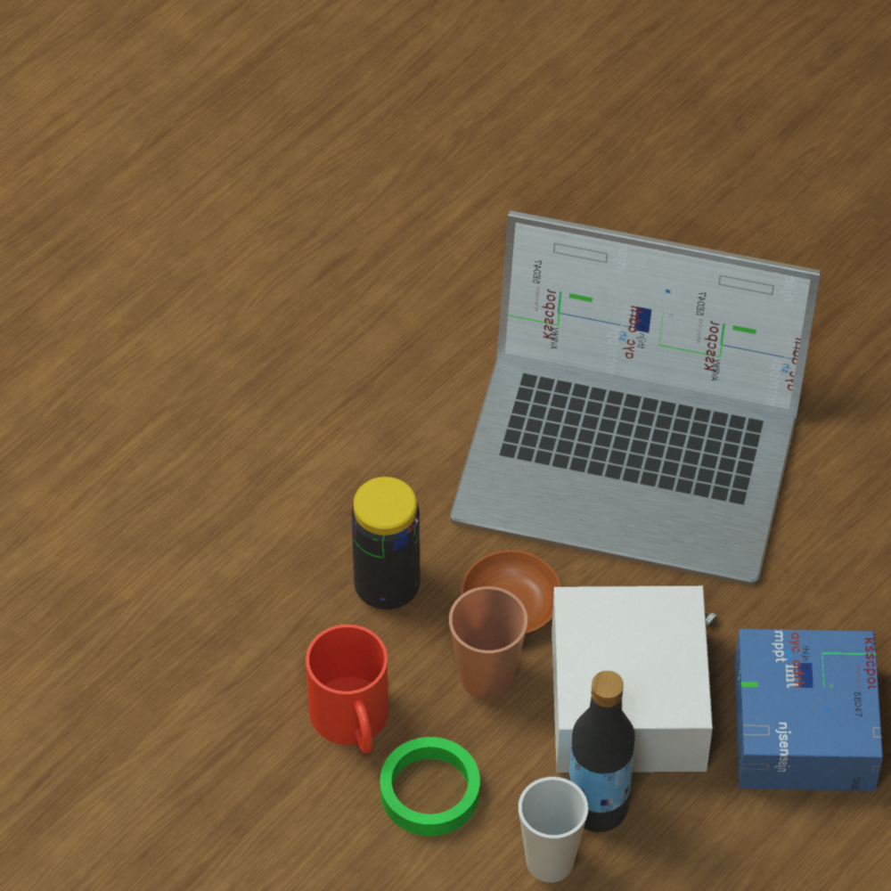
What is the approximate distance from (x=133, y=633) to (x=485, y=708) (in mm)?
370

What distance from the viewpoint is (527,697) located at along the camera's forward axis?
3.308 m

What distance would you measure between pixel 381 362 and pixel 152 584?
0.370 m

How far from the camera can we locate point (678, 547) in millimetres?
3399

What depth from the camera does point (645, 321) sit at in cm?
345.5

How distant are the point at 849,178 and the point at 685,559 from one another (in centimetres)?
56.2

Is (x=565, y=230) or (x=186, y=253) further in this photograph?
(x=186, y=253)

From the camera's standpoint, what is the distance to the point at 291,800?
324.0cm

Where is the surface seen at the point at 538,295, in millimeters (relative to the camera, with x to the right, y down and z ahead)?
(98, -159, 3466)

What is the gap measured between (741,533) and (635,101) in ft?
2.008

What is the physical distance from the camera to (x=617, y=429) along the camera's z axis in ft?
11.431

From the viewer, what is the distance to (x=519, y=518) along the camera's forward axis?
3.420 m

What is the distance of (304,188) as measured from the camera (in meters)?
3.693

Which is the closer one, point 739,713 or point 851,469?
point 739,713

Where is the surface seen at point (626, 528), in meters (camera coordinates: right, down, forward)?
(0.189, 0.087, 3.412)

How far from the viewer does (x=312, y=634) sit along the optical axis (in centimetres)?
335.1
